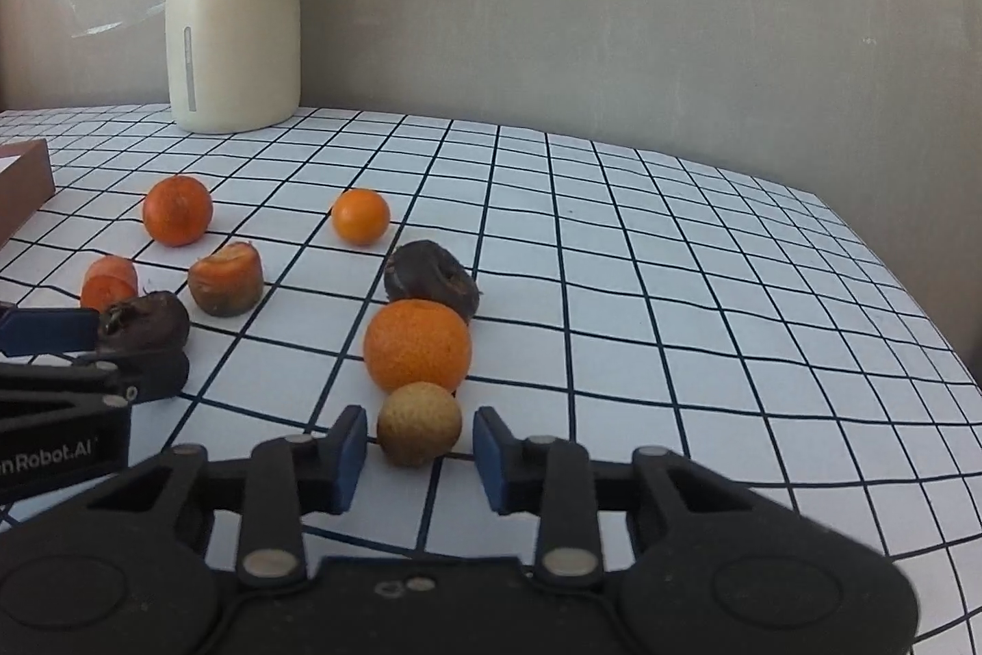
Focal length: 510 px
In the camera view, does sliding the brown fruit located at (223, 280) away from the orange located at (417, 339) mean moving it left or right? Format: JSON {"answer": "left"}
If the camera fired its flash, would the small yellow-brown round fruit located at (421, 413) catch less of that light than the dark fruit located at (421, 268)? Format: JSON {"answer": "no"}
In a horizontally flipped copy of this photo, which side would the brown fruit located at (223, 280) be on compared with the orange located at (417, 339), left or right? Format: JSON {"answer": "right"}
When a scanner sweeps this picture from top to bottom, does it reach the small yellow-brown round fruit located at (421, 413) earlier than the dark fruit located at (421, 268)? Format: JSON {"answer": "no"}
